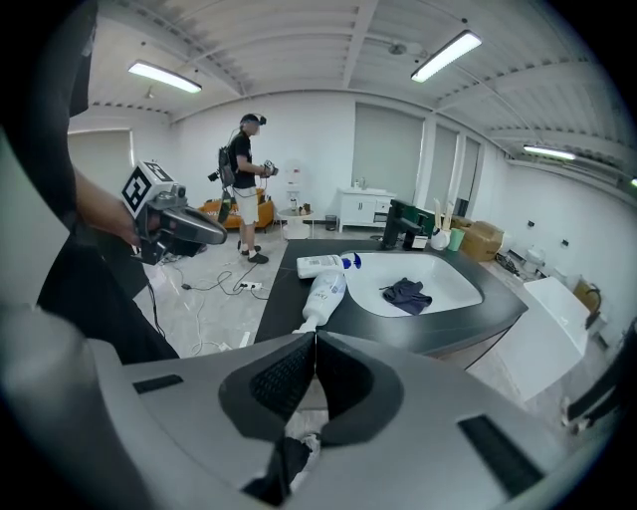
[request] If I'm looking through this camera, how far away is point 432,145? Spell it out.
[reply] Two hundred twenty-eight centimetres
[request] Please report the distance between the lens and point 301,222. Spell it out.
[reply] Two hundred fifty-seven centimetres
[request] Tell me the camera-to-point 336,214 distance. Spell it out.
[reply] Three hundred four centimetres
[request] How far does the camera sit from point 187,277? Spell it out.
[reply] One hundred fifty-one centimetres
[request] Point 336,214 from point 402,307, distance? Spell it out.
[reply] Two hundred seventy-nine centimetres
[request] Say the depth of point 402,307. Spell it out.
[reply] Forty-seven centimetres
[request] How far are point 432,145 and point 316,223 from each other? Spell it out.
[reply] Three hundred ten centimetres
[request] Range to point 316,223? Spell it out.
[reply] Three hundred fifteen centimetres
